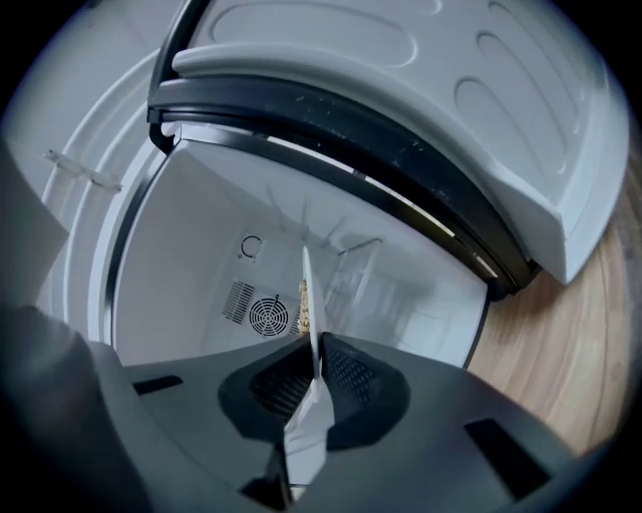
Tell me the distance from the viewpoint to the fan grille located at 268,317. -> Maybe 294 millimetres.
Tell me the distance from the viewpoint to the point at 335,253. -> Maybe 299 millimetres.
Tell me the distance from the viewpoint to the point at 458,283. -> Maybe 167 millimetres.
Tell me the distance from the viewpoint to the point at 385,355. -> Maybe 69 millimetres.
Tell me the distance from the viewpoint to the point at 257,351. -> Maybe 73 millimetres.
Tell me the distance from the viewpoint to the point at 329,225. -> Maybe 175 millimetres.
